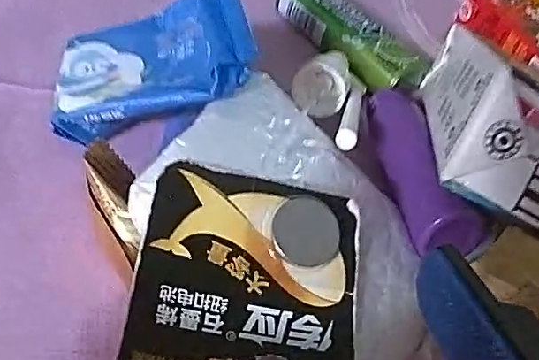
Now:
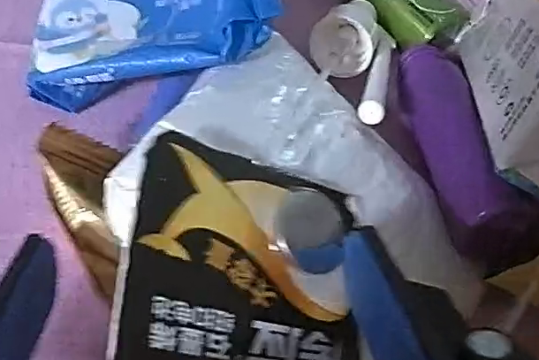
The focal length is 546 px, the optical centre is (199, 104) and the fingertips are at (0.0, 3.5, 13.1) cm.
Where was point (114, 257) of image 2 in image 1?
[128, 255]
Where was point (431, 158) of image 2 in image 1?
[394, 177]
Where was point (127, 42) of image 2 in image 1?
[134, 86]
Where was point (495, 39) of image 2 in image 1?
[447, 79]
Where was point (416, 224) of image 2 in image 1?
[385, 229]
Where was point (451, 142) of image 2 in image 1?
[411, 164]
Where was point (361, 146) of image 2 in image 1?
[338, 167]
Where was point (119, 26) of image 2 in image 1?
[128, 74]
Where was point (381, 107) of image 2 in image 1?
[354, 135]
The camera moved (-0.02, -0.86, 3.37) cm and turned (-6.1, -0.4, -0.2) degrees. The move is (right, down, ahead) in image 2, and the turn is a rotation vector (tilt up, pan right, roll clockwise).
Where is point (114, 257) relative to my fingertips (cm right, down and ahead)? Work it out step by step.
Same point in image 1: (128, 255)
Lens distortion: small
Without the rotation = (128, 255) rotated by (6.1, 0.4, 0.2) degrees = (133, 194)
Shift in y = 194 − 257 = -63 px
Pixels from centre = 194 − 104 = 90 px
Depth = (focal length × move down − pixels from centre × move ahead) ÷ shift = (546 × (-0.86) − 90 × 3.37) ÷ (-63) = (-469.56 − 303.3) ÷ (-63) = -772.86 ÷ (-63) = 12.3 cm
Right of the camera ≈ -2.0 cm
Down from the camera ≈ 3.6 cm
From the fingertips = (right, down, depth) − fingertips = (-2.0, 3.6, 12.3) − (0.0, 3.5, 13.1) = (-2.0, 0.1, -0.8) cm
Between the fingers? yes
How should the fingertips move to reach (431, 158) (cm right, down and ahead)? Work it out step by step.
Same point in image 1: (394, 177)
Lens distortion: too large to triangulate
Estimated depth ≈ 16.2 cm
Right of the camera ≈ 7.4 cm
Down from the camera ≈ 1.7 cm
From the fingertips = (right, down, depth) − fingertips = (7.4, 1.7, 16.2) − (0.0, 3.5, 13.1) = (7.4, -1.8, 3.1) cm
Between the fingers? no
